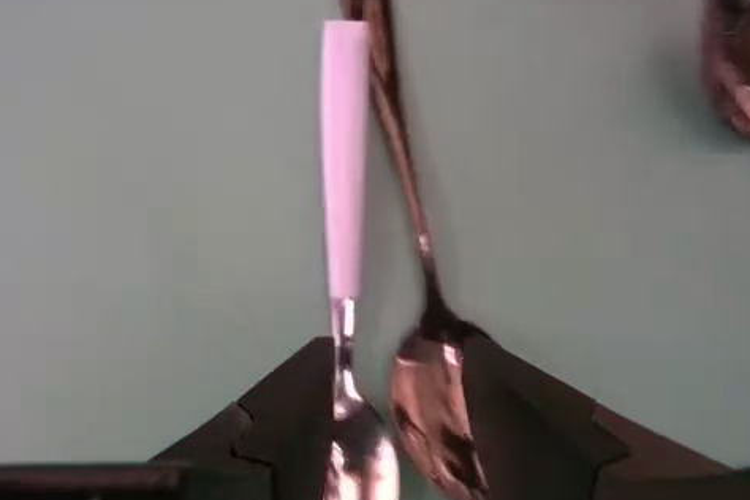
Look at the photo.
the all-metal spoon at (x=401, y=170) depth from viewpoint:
16.0 centimeters
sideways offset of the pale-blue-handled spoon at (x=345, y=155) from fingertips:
left: 1.3 centimeters
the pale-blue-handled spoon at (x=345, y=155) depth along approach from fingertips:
5.9 centimeters
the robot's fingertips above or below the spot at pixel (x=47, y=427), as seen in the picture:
above
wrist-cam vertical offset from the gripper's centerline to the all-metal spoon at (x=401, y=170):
up: 3.0 centimeters
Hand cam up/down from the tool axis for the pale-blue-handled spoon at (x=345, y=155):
up
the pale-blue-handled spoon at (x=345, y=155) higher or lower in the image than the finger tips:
higher
